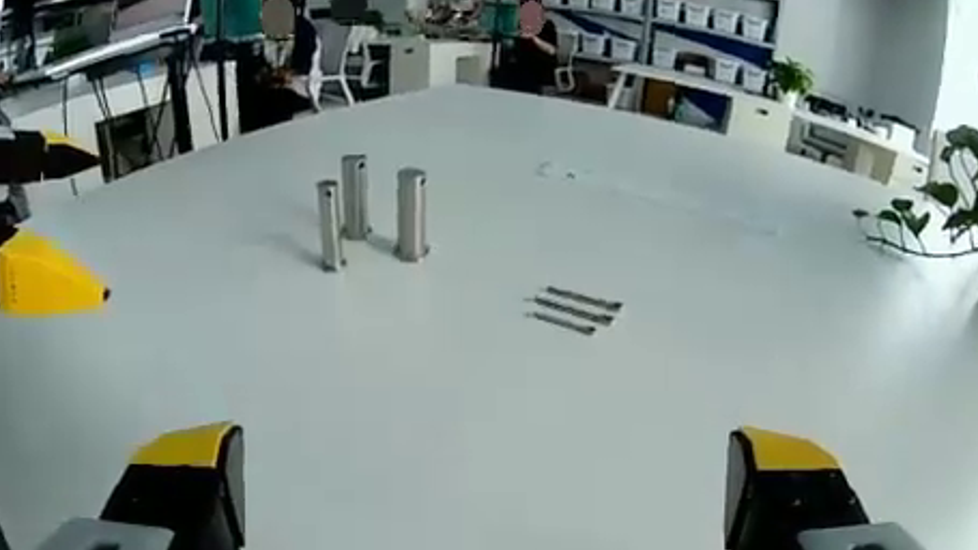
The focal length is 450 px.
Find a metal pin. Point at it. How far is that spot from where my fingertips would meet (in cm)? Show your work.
Where the fingertips would meet: at (476, 437), depth ≈ 12.5 cm
Metal pin: at (413, 245), depth ≈ 32.3 cm
Ahead = object depth − fingertip depth = 32.3 − 12.5 = 19.8 cm
Right of the fingertips ≈ -3.9 cm
Down from the fingertips ≈ -5.1 cm
Straight-line distance = √(ahead² + right² + down²) = √(19.8² + (-3.9)² + (-5.1)²) = 20.8 cm
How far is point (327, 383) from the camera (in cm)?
21.0
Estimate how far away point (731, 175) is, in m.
0.612
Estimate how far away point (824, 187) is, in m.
0.628
